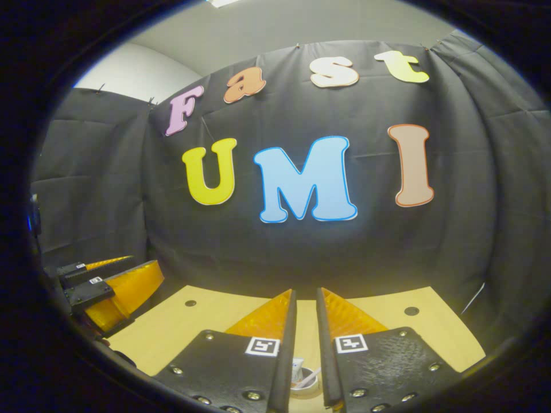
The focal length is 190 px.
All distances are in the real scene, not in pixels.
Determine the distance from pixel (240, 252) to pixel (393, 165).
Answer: Approximately 632 mm.
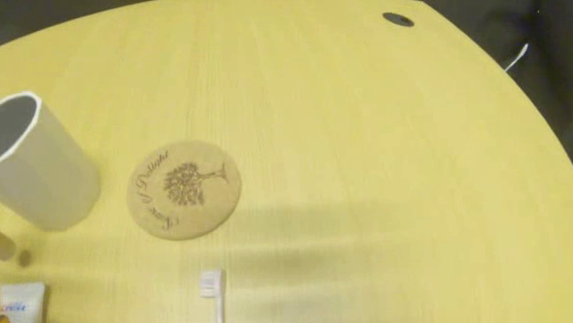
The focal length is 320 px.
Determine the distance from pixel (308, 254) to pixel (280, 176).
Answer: Approximately 75 mm.
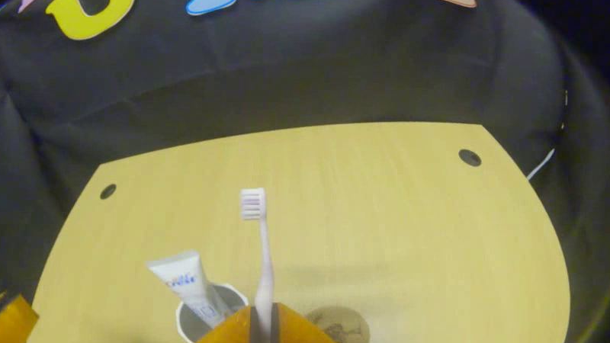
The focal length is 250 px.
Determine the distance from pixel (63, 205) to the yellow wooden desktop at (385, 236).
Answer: Approximately 1089 mm.
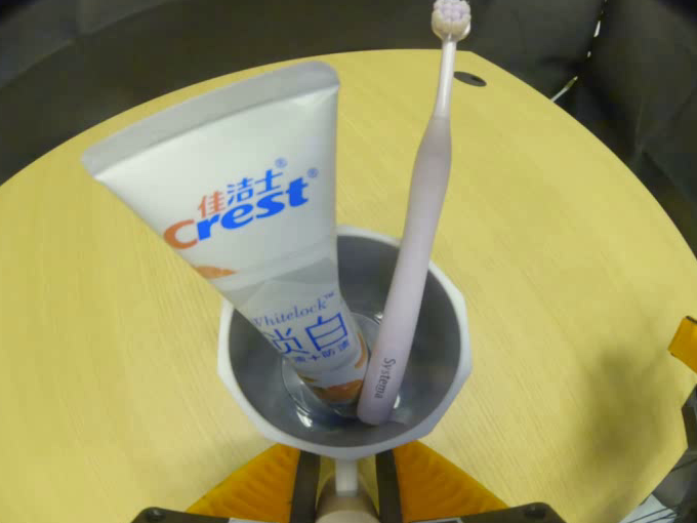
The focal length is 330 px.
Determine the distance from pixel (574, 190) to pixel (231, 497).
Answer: Approximately 437 mm.
